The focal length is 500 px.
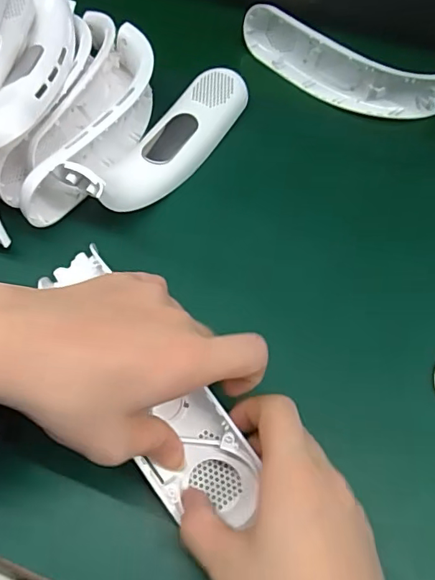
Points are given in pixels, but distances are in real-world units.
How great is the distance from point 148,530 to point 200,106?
0.307m

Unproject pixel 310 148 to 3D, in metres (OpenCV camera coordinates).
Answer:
(0.081, -0.123, 0.422)

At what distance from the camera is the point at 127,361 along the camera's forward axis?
8.69 inches

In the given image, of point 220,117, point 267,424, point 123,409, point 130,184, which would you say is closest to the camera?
point 123,409

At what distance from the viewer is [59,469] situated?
0.288 m

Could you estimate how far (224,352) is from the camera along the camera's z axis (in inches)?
9.46

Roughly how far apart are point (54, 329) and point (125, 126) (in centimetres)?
24.8

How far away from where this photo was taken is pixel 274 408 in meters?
0.253

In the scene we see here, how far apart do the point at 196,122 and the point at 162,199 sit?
72 mm

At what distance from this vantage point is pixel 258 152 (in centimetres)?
41.6

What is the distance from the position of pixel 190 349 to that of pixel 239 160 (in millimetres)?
224

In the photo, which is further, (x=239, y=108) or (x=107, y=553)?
(x=239, y=108)

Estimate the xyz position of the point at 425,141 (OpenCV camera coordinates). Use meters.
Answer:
(0.178, -0.128, 0.419)

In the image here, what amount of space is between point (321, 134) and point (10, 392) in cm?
33.4

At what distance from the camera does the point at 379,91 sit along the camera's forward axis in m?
0.429

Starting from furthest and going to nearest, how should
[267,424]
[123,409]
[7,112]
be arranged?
[7,112], [267,424], [123,409]

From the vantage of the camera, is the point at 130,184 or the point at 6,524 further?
the point at 130,184

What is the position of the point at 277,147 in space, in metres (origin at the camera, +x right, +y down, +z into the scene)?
(0.052, -0.124, 0.420)

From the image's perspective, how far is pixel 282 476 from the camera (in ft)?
0.746

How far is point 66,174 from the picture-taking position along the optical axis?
12.63 inches

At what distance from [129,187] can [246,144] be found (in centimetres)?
11.7

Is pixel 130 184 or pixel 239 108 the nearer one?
pixel 130 184

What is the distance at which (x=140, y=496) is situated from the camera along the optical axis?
287 millimetres
